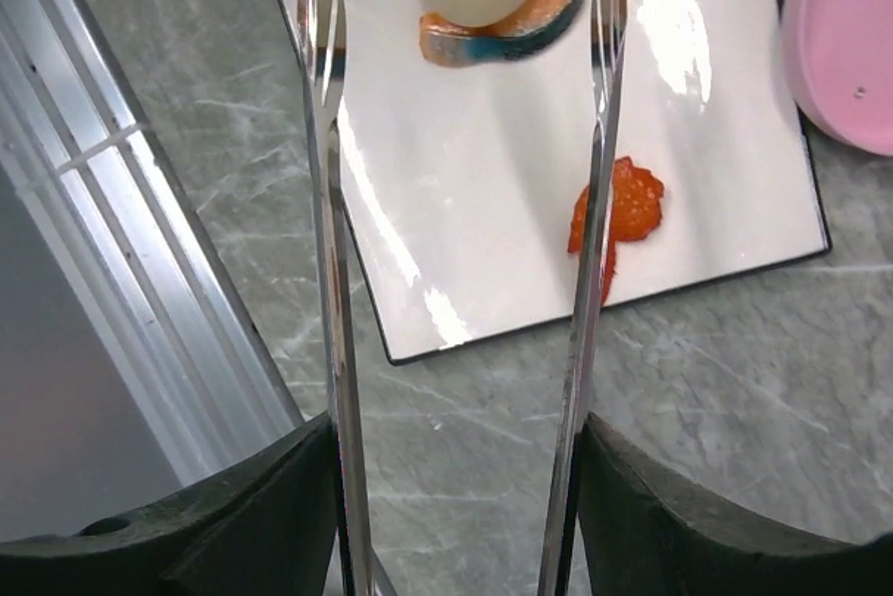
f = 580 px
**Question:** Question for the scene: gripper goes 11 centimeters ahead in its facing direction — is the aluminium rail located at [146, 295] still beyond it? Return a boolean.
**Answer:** true

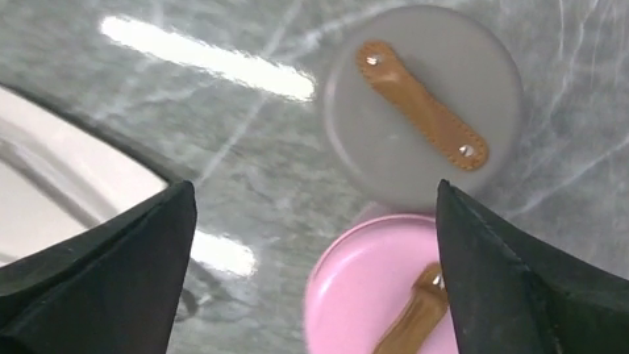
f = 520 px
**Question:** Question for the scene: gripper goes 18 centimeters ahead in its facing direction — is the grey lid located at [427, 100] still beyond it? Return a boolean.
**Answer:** false

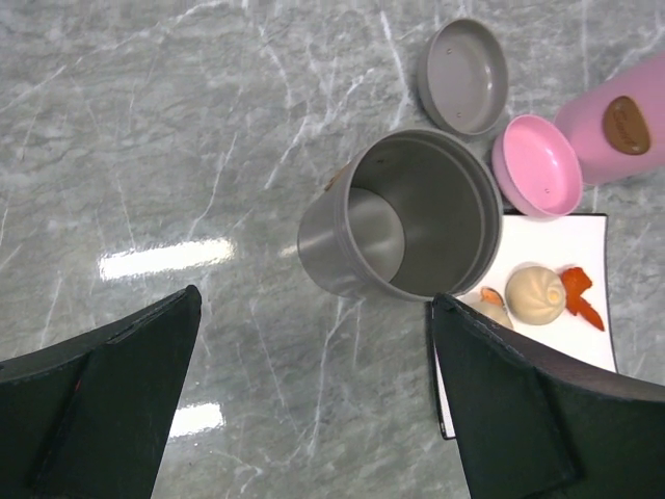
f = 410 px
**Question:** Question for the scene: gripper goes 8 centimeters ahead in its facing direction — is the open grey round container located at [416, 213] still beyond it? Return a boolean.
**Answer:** true

